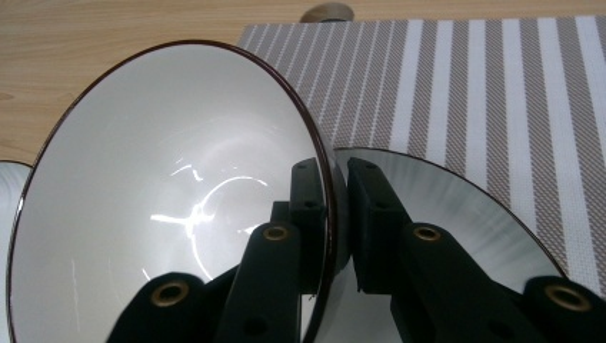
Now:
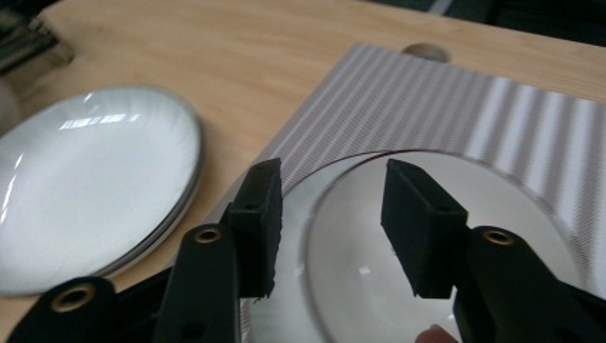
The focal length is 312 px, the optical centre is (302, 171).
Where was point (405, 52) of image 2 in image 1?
[304, 20]
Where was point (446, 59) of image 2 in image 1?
[352, 14]
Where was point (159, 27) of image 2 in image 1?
[23, 72]
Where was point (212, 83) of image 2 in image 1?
hidden
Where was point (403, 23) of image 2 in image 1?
out of view
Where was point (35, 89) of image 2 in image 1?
out of view
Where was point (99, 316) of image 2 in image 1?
on the gripper
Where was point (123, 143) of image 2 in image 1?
out of view
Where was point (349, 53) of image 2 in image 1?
[242, 40]
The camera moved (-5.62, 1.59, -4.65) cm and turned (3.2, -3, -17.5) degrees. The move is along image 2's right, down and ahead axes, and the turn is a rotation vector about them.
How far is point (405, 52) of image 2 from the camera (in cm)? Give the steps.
Same point in image 1: (304, 20)
Lens distortion: small
Corrected for the turn = (304, 20) rotated by (-3.2, 3, 17.5) degrees = (362, 50)
Shift in x = 362 - 405 = -43 px
Pixels from centre = 362 - 302 = 60 px
Depth = (focal length × move right - pixels from centre × move ahead) / shift = (312 × (-5.62) - 60 × (-4.65)) / (-43) = (-1753.44 - (-279)) / (-43) = -1474.44 / (-43) = 34.3 cm
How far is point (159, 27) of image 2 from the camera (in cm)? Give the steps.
Same point in image 1: (23, 72)
Lens distortion: small
Corrected for the turn = (23, 72) rotated by (-3.2, 3, 17.5) degrees = (93, 23)
Shift in x = 93 - 159 = -66 px
Pixels from centre = 93 - 302 = -209 px
Depth = (focal length × move right - pixels from centre × move ahead) / shift = (312 × (-5.62) - (-209) × (-4.65)) / (-66) = (-1753.44 - 971.85) / (-66) = -2725.29 / (-66) = 41.3 cm
